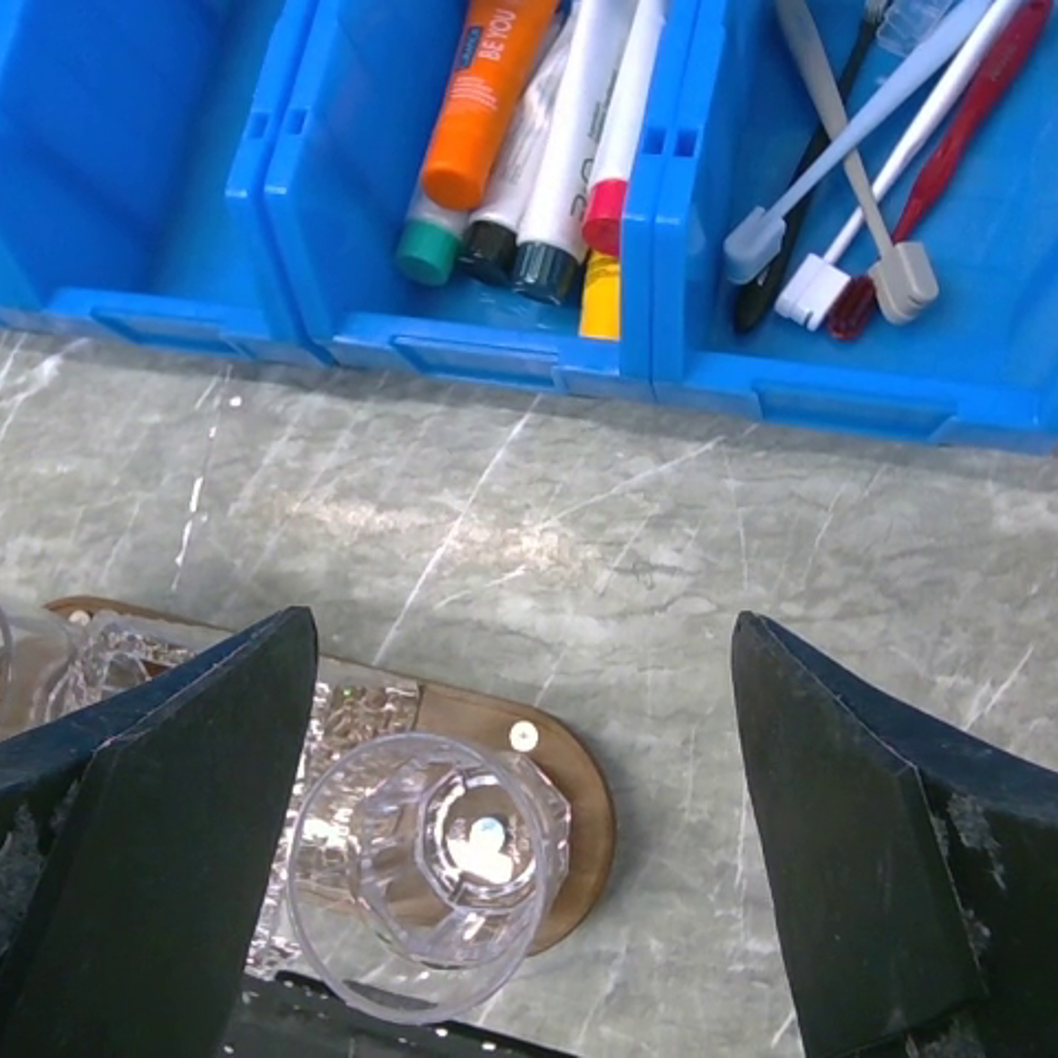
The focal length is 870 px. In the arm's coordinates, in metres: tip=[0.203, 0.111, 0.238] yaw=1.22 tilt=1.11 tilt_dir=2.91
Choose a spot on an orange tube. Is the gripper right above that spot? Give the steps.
Orange tube: pixel (486, 87)
Where the gripper would land: (670, 681)
Gap right in the image ≈ -0.069 m
Gap up in the image ≈ 0.264 m
Image right, in the arm's axes = (cos(yaw), sin(yaw)) = (cos(1.22), sin(1.22)) = (0.344, 0.939)
Image up, in the arm's axes = (-sin(yaw), cos(yaw)) = (-0.939, 0.344)
Move = gap right × image right + gap up × image up = -0.069 × (0.344, 0.939) + 0.264 × (-0.939, 0.344) = (-0.272, 0.026) m
Goal = tip + move = (0.203, 0.111) + (-0.272, 0.026) = (-0.069, 0.137) m
Distance to move = √((-0.272)² + 0.026²) = 0.273 m
Lined up (within 0.02 m)? 0.273 ≥ 0.02, so no
